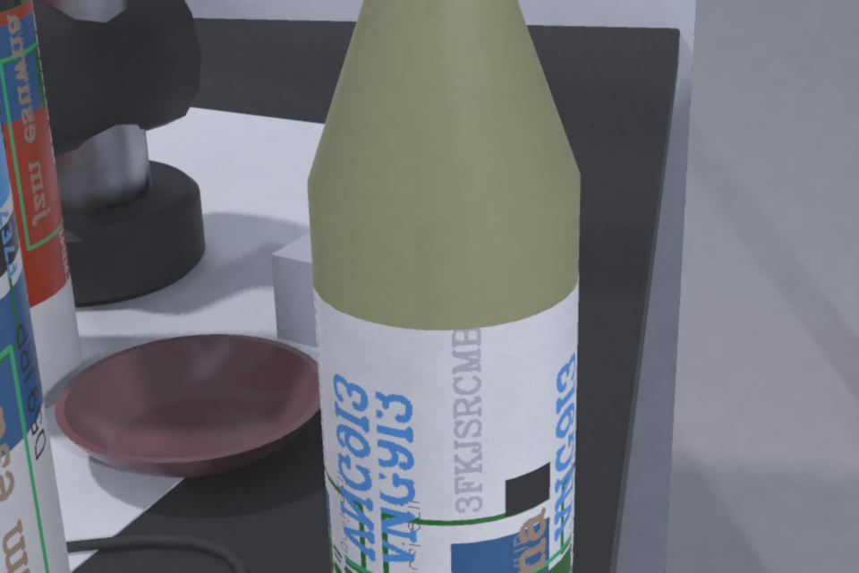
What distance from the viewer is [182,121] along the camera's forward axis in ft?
2.69

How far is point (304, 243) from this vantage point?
54.3cm

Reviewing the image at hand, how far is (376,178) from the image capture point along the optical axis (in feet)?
0.92

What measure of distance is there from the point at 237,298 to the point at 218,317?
0.02m

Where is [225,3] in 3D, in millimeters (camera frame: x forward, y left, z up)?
(1064, 156, 217)

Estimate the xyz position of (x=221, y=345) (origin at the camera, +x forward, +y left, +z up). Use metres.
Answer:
(0.506, 0.076, -0.021)

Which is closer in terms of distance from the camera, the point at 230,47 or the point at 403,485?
the point at 403,485

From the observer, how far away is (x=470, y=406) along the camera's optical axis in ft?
0.96

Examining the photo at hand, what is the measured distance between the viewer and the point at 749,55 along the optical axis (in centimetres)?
376.1

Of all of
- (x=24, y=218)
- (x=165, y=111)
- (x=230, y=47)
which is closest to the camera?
(x=24, y=218)

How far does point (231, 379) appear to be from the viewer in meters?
0.50

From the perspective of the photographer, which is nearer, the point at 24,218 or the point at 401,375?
the point at 401,375

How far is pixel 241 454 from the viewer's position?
43.2cm

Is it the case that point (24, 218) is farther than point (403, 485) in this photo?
Yes

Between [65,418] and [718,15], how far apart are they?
156.07 inches

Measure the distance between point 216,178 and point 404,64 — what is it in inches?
18.16

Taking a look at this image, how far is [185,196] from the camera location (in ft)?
1.97

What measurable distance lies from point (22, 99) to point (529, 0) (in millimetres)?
611

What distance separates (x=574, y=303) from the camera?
0.31 meters

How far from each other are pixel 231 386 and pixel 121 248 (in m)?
0.10

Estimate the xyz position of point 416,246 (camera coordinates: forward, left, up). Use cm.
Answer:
(28.0, 0.3, 0.8)

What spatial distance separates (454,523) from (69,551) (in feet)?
0.52

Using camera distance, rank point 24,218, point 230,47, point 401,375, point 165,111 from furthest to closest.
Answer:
1. point 230,47
2. point 165,111
3. point 24,218
4. point 401,375
